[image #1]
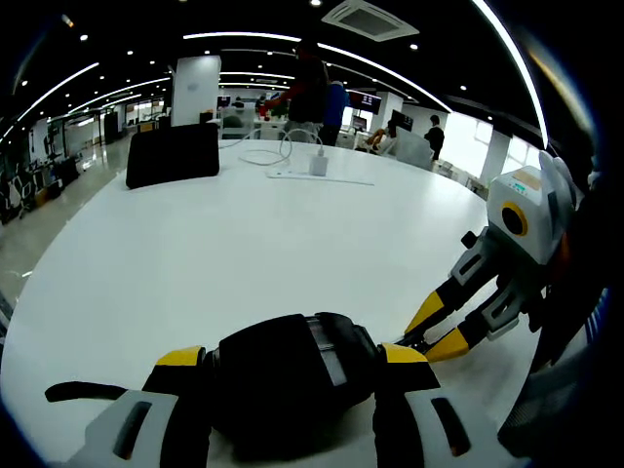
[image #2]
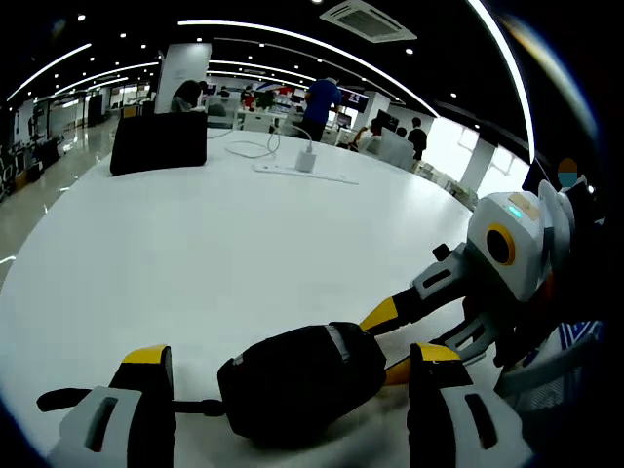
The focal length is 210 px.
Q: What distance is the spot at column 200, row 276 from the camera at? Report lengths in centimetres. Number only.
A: 18.3
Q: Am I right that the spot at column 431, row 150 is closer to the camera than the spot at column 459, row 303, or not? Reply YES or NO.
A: NO
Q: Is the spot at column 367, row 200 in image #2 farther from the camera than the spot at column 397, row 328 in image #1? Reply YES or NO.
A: YES
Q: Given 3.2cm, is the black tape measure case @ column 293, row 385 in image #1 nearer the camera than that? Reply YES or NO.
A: NO
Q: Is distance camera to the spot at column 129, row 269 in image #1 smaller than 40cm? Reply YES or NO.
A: YES
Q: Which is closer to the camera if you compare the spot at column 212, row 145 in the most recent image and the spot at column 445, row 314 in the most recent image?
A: spot at column 445, row 314 in the most recent image
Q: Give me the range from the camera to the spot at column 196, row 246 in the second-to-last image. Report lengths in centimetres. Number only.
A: 22.6
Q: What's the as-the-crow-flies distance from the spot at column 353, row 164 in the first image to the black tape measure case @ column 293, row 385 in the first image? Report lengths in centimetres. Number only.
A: 77.7
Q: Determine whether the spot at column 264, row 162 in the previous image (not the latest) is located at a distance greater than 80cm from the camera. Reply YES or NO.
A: NO
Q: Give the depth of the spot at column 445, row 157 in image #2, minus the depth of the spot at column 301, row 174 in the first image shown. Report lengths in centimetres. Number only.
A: 380.9
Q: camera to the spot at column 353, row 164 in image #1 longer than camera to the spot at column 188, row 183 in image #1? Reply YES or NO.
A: YES
